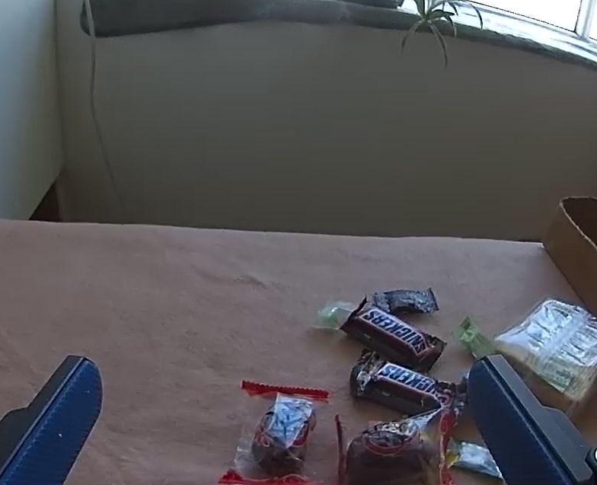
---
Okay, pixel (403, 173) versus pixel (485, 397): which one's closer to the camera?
pixel (485, 397)
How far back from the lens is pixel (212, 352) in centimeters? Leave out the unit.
32.7
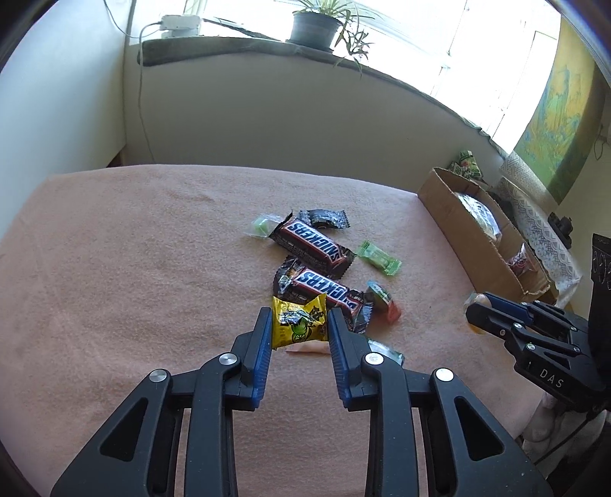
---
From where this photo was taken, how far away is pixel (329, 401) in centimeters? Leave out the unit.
13.6
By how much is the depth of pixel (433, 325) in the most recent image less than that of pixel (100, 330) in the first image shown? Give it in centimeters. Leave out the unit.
12.8
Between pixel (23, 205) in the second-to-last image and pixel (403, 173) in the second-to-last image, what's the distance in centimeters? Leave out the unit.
66.3
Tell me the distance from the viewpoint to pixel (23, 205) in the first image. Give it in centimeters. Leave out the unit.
62.4
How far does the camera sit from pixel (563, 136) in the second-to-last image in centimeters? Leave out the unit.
85.5
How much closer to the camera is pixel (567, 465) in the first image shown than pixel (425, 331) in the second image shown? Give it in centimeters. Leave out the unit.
12.4
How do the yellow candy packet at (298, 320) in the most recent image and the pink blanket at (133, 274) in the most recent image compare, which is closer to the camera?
yellow candy packet
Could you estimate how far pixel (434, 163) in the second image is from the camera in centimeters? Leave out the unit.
77.7
